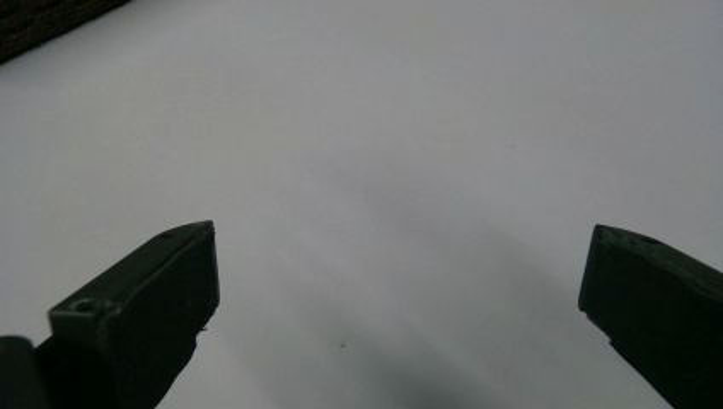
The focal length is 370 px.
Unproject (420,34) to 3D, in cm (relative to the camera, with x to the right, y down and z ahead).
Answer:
(4.3, -12.3, 26.8)

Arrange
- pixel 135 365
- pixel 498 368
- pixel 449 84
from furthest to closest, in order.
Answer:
pixel 449 84, pixel 498 368, pixel 135 365

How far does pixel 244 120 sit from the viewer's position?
23.4cm

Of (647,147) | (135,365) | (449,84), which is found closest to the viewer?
(135,365)

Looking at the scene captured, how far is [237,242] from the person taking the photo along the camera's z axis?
0.604 ft

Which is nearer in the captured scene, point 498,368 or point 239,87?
point 498,368

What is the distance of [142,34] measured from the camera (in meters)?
0.30

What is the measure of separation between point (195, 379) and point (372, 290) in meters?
0.08

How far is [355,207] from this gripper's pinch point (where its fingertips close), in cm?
7.8

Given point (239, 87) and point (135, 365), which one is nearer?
point (135, 365)

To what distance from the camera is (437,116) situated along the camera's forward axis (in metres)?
0.22

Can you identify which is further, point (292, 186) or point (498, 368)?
point (292, 186)

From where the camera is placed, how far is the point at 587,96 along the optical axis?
0.22 metres

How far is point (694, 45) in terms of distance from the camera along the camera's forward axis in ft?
0.76

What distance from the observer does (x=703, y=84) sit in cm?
21.2

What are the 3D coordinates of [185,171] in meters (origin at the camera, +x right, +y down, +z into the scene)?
(-0.102, -0.019, 0.214)

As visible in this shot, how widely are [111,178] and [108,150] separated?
0.03 metres

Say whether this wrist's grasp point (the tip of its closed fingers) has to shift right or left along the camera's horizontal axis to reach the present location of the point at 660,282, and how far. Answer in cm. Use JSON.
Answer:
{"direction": "right", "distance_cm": 4.6}

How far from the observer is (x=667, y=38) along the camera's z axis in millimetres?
239

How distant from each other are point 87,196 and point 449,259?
20.2cm

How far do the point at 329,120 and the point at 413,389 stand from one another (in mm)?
154

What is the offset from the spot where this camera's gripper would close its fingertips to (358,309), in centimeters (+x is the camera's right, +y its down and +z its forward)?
(-1.0, 3.9, 4.7)

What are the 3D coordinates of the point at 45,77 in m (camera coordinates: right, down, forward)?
(-0.240, -0.096, 0.280)

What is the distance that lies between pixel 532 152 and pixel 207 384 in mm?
190

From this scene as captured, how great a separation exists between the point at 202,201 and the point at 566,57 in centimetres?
24.2

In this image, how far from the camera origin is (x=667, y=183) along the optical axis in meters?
0.18

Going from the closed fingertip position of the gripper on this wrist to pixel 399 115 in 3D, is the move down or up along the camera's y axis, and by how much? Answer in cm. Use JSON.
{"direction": "up", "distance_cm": 6.0}
